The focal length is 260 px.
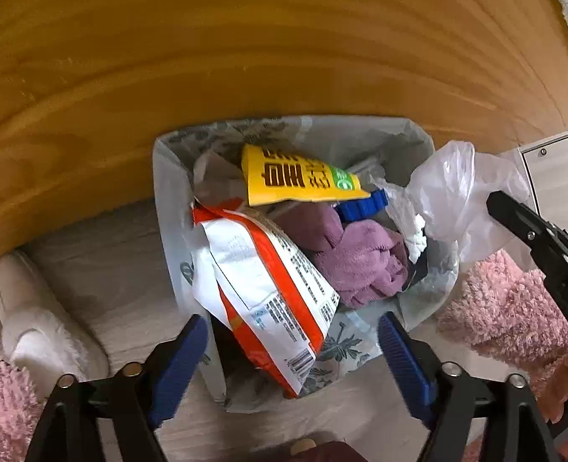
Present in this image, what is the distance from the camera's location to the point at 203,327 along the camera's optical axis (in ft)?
0.347

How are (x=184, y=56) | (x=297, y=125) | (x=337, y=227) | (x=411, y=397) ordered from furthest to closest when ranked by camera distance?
(x=337, y=227)
(x=297, y=125)
(x=184, y=56)
(x=411, y=397)

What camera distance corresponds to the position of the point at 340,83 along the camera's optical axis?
146 mm

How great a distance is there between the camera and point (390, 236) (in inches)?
8.43

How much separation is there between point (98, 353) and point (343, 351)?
308 millimetres

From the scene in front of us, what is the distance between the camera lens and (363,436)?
1.187ft

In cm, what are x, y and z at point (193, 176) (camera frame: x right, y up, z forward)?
(-5.7, 3.5, 15.3)

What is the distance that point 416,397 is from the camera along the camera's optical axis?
63 millimetres

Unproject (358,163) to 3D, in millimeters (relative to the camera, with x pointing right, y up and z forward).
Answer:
(82, 76, 273)

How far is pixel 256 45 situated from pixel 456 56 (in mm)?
134

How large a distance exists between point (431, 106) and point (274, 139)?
0.521 feet

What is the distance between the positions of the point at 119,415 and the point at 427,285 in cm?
29.4

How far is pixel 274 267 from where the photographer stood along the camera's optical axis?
15.0 centimetres

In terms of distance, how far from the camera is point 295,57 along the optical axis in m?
0.113

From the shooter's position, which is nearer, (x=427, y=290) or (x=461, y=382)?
(x=461, y=382)

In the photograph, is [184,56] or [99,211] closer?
[184,56]

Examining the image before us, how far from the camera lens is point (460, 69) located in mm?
133
